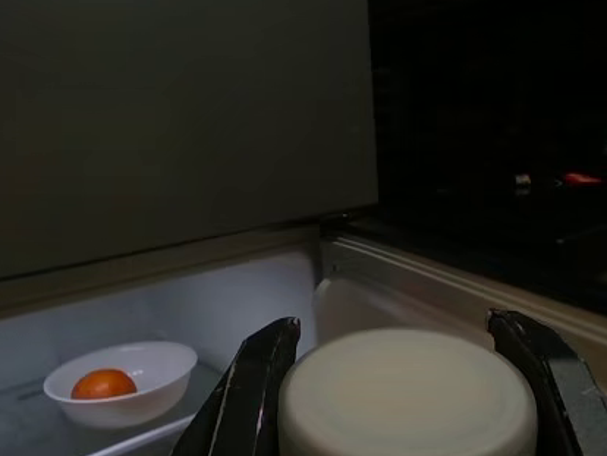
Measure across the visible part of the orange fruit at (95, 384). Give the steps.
Actual span ≈ 5.8 cm
Endpoints: (74, 387), (132, 380)
Apparent span = √((132 - 74)² + (387 - 380)²) = 58 px
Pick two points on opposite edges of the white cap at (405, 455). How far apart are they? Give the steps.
Actual span ≈ 3.1 cm
Endpoints: (280, 455), (532, 455)
Apparent span = 532 - 280 = 252 px
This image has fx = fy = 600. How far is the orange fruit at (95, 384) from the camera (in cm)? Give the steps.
Depth = focal length · actual span / apparent span = 600 · 5.8 / 58 = 60.0 cm
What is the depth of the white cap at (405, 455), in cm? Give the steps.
Depth = focal length · actual span / apparent span = 600 · 3.1 / 252 = 7.4 cm
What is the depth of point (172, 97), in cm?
43.6
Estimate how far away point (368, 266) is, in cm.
46.5
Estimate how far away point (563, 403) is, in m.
0.077
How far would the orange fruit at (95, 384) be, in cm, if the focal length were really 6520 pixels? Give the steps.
Depth = focal length · actual span / apparent span = 6520 · 5.8 / 58 = 652.0 cm
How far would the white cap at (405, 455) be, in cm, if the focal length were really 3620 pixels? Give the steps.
Depth = focal length · actual span / apparent span = 3620 · 3.1 / 252 = 44.5 cm
